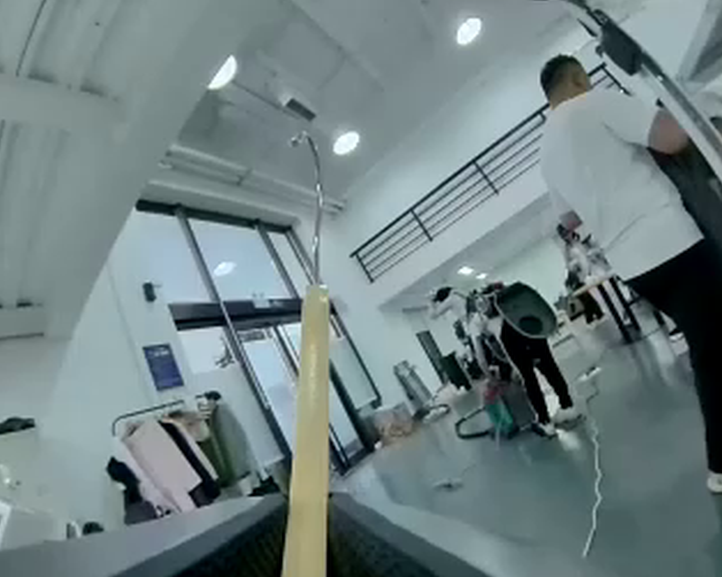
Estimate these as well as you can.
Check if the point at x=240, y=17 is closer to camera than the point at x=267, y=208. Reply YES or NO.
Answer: YES
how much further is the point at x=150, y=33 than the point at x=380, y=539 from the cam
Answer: 100 cm
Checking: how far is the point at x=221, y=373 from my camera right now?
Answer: 358 cm
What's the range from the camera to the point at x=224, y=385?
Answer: 353 cm
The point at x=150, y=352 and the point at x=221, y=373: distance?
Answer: 83 cm
